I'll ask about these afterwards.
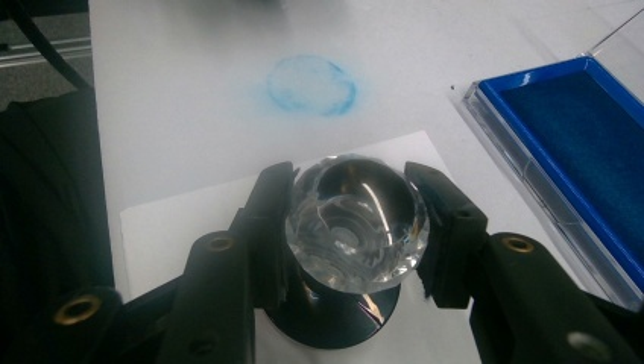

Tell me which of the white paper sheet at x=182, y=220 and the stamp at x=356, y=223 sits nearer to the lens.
The stamp is closest.
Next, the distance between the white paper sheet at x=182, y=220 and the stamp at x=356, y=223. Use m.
Straight line: 0.086m.
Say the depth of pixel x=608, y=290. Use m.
Depth: 0.141m.
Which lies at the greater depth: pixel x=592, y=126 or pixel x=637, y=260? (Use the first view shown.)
Pixel x=592, y=126 is further away.
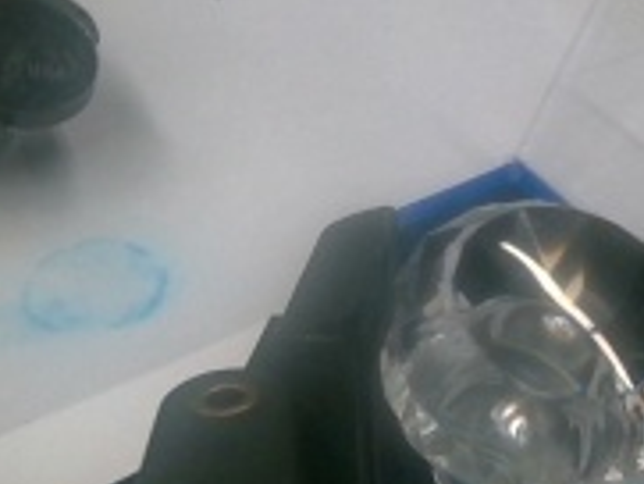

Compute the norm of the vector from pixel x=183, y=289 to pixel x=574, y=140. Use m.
About 0.160m apart.
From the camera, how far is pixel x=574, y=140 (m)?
Approximately 0.298m.
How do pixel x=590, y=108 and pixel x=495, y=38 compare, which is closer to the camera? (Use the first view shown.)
Pretty sure it's pixel x=590, y=108.
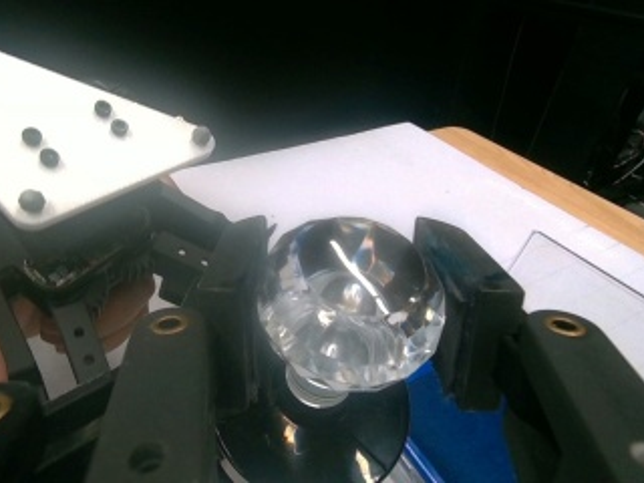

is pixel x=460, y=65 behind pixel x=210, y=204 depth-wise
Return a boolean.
True
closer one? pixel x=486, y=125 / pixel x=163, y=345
The nearer one is pixel x=163, y=345.
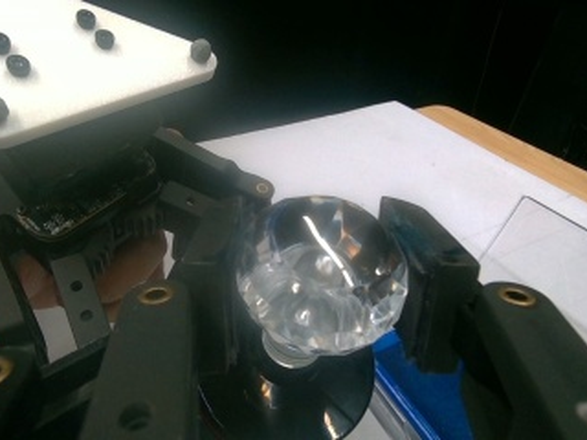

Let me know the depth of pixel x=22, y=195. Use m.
0.123m, roughly.
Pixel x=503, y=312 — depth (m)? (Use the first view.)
Roughly 0.060m from the viewpoint.
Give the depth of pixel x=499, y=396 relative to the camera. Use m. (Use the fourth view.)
Roughly 0.064m.
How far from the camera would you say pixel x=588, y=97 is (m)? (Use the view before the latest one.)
I'd say 1.345m.
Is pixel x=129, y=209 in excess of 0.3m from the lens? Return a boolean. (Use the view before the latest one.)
False
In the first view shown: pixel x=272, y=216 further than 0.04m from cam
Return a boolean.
True
